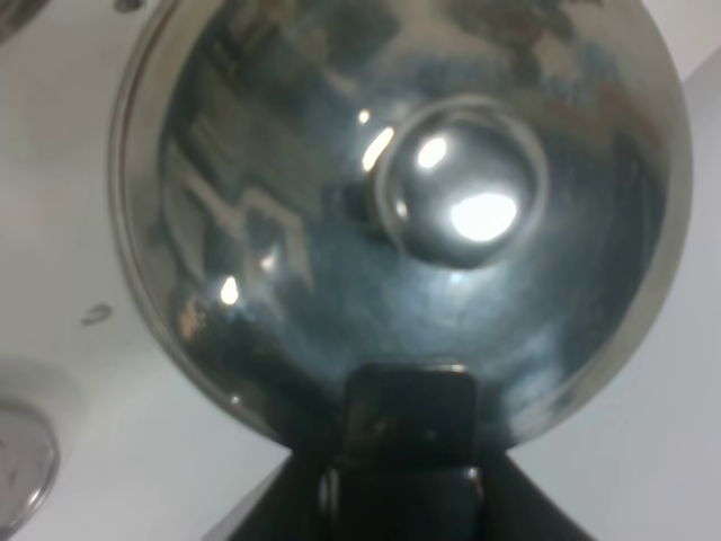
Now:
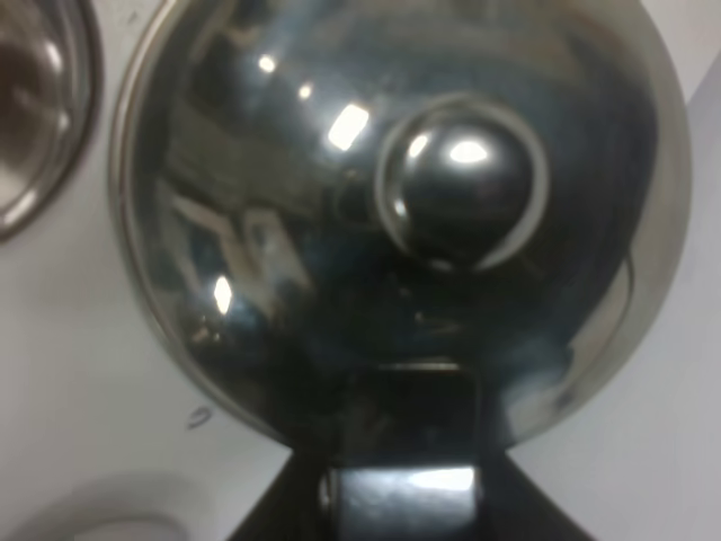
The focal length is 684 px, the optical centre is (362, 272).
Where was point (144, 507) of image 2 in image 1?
[13, 391]
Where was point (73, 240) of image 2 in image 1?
[1, 82]
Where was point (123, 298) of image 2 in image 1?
[42, 162]
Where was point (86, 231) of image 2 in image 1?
[18, 75]
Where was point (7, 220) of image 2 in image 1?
out of view
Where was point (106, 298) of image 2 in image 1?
[23, 157]
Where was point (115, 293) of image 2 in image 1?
[35, 155]
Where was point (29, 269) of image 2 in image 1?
out of view
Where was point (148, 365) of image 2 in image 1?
[52, 243]
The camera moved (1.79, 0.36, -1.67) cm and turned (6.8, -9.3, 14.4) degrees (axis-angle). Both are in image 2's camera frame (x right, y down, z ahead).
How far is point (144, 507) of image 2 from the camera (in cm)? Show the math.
Match in image 1: (13, 391)
Lens distortion: small
Without the rotation = (13, 391) rotated by (-6.8, 9.3, -14.4) degrees = (181, 534)
Parallax in x = 181 - 144 = 37 px
Pixels from centre = 181 - 362 = -181 px
Depth = (focal length * move right - pixels from centre * move ahead) / parallax = (684 * 1.79 - (-181) * (-1.67)) / 37 = (1224.36 - 302.27) / 37 = 922.09 / 37 = 24.9 cm
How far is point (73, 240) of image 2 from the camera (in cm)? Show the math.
Match in image 1: (1, 82)
Lens distortion: small
Without the rotation = (1, 82) rotated by (-6.8, 9.3, -14.4) degrees = (114, 250)
Parallax in x = 114 - 73 = 41 px
Pixels from centre = 114 - 362 = -248 px
Depth = (focal length * move right - pixels from centre * move ahead) / parallax = (684 * 1.79 - (-248) * (-1.67)) / 41 = (1224.36 - 414.16) / 41 = 810.2 / 41 = 19.8 cm
